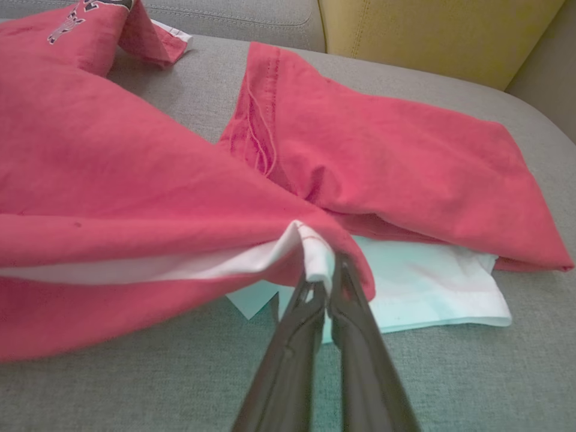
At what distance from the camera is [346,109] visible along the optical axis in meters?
0.171

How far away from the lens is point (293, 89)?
0.175 m

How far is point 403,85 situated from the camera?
32.0cm

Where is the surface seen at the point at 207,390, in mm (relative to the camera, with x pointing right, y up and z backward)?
(-35, -75, -125)

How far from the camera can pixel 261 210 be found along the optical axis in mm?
115

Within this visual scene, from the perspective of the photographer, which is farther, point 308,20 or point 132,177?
point 308,20

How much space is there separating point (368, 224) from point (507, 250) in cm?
8.4

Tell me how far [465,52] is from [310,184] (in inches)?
17.98

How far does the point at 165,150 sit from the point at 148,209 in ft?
0.084

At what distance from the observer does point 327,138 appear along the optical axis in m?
0.160

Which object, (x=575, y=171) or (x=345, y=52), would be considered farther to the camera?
(x=345, y=52)

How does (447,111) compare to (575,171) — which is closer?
(447,111)

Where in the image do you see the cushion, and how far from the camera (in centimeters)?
[438,36], 42.6 centimeters

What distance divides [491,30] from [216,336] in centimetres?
54.3

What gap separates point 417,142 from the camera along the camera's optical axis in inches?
7.16

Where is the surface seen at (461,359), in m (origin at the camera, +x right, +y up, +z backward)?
(0.091, -0.075, -0.140)

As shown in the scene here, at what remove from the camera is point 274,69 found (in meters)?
0.178

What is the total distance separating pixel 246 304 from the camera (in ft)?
0.464
